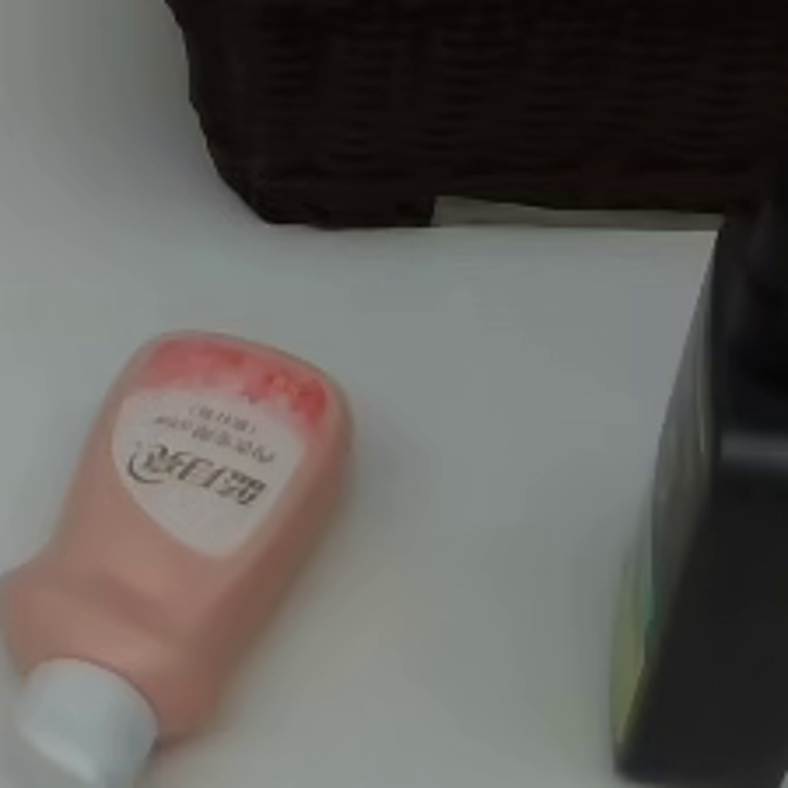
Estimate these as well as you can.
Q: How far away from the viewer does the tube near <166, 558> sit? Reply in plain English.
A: Relative to the camera, the tube near <166, 558> sits at a depth of 16.8 inches.
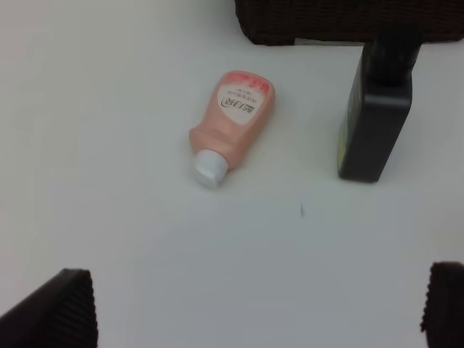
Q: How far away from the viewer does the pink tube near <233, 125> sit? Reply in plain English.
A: Relative to the camera, the pink tube near <233, 125> sits at a depth of 16.8 inches.
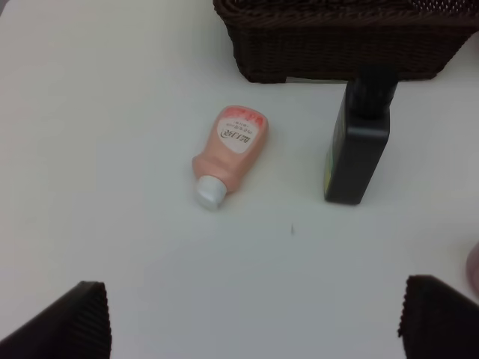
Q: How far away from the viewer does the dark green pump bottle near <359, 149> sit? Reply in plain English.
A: Relative to the camera, the dark green pump bottle near <359, 149> sits at a depth of 14.1 inches.
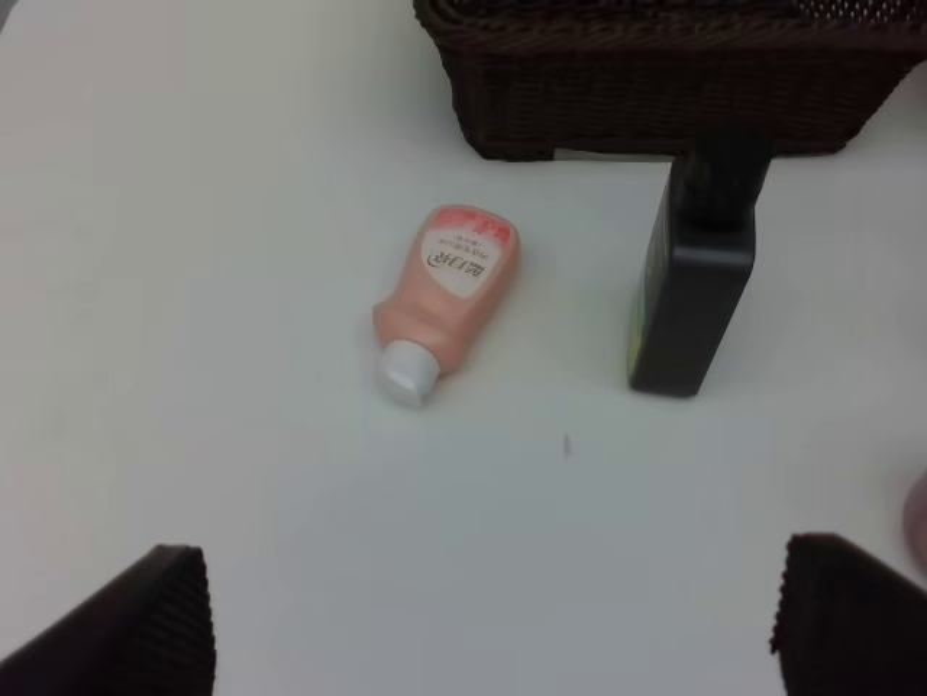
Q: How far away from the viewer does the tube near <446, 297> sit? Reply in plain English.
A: Relative to the camera, the tube near <446, 297> sits at a depth of 16.8 inches.
